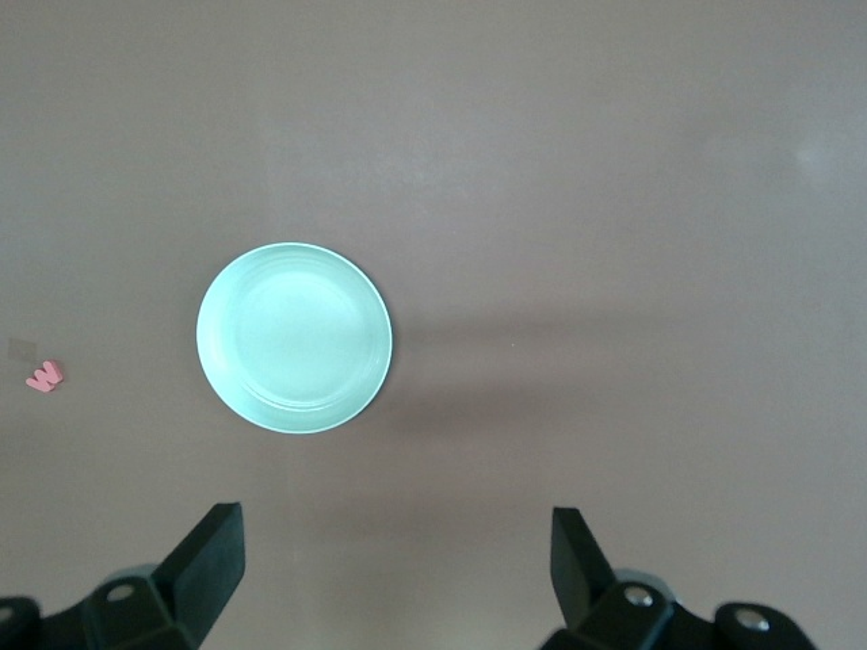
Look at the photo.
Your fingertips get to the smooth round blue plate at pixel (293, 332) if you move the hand fourteen centimetres left, one centimetre up and thirty-nine centimetres forward.
